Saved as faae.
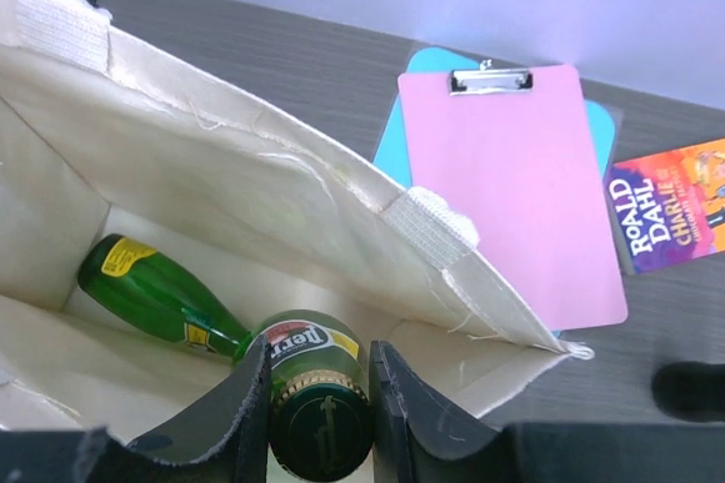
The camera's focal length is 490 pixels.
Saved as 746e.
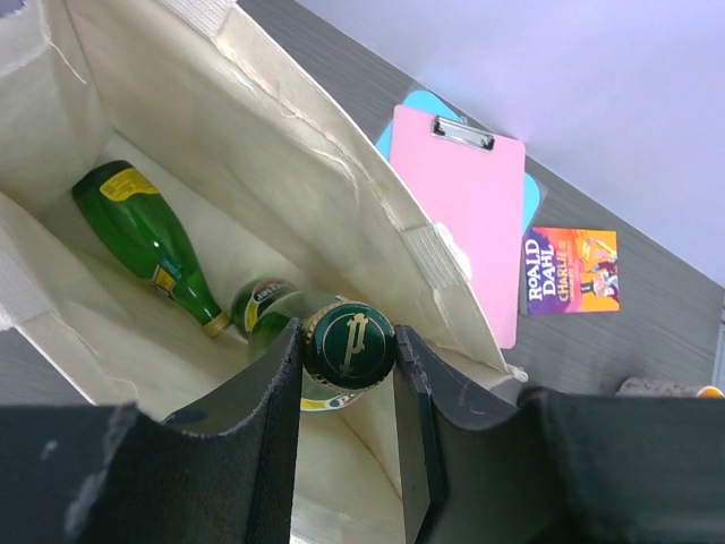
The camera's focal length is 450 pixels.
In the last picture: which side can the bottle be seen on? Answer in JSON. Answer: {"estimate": "left"}
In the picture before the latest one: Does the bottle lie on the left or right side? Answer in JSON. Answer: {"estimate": "left"}
